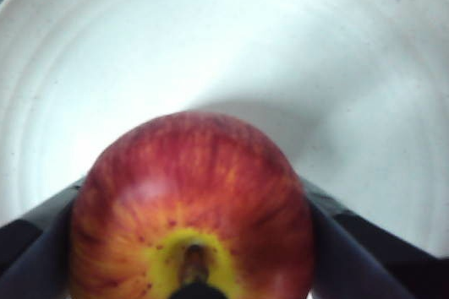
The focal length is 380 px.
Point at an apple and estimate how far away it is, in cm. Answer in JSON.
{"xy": [194, 198], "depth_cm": 8.3}
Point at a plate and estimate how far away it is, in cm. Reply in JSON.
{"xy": [289, 21], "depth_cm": 14.0}
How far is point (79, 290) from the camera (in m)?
0.090
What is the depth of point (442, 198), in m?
0.128
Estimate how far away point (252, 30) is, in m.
0.144
